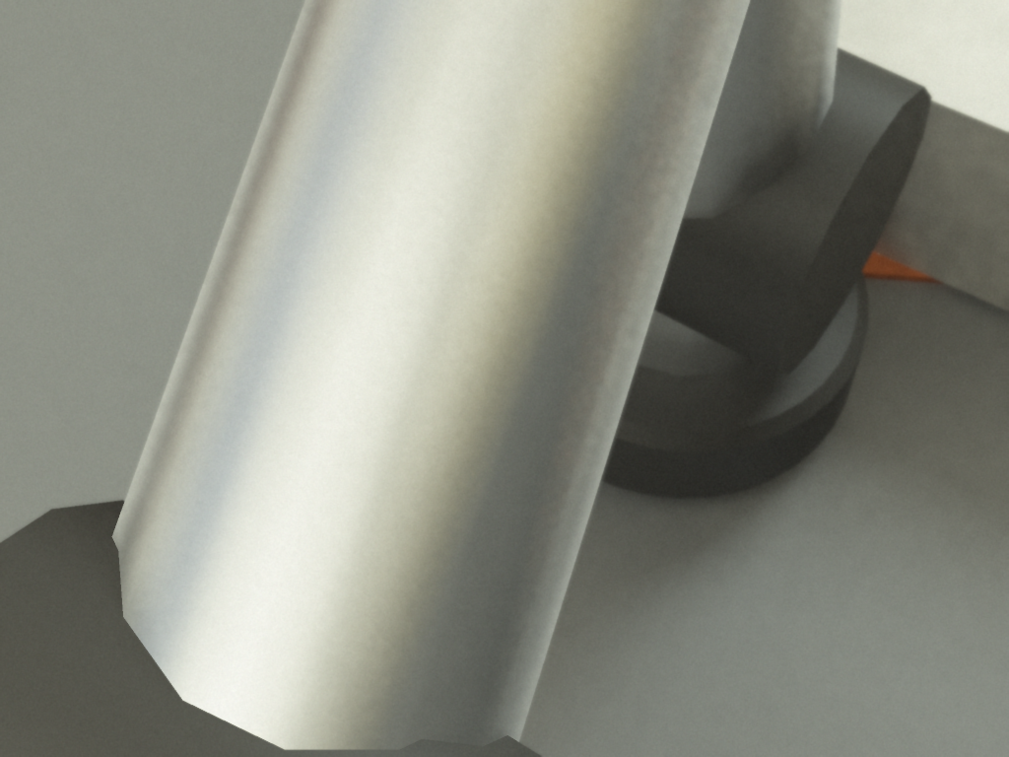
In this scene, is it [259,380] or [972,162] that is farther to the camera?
[972,162]

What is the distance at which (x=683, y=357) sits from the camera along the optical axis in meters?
0.507

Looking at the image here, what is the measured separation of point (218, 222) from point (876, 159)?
23.7 centimetres

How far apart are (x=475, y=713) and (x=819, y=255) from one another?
0.756 ft

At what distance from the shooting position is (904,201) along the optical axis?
22.00 inches

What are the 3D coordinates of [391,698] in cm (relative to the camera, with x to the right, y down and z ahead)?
(-1.4, 4.1, 23.0)

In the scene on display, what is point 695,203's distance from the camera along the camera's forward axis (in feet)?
1.439

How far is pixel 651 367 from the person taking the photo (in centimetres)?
51.6

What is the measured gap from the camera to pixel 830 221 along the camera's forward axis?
432 millimetres

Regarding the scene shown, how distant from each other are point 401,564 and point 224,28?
443mm

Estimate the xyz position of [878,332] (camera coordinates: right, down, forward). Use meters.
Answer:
(0.119, -0.015, 0.570)

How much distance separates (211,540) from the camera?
23.3 cm

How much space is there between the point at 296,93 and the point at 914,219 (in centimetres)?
34.7

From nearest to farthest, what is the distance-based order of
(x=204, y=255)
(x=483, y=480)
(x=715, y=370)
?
(x=483, y=480) → (x=715, y=370) → (x=204, y=255)

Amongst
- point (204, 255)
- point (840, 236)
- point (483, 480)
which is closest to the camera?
point (483, 480)

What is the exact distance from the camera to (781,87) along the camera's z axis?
0.397m

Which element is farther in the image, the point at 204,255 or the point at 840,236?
the point at 204,255

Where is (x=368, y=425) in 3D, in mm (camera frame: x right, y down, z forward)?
(-18, 6, 233)

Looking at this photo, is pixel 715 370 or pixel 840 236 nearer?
pixel 840 236

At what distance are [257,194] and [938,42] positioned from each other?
433 millimetres

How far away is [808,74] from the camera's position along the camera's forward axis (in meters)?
0.402

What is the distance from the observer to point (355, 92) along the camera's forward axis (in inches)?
9.66

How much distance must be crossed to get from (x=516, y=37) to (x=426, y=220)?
28 mm
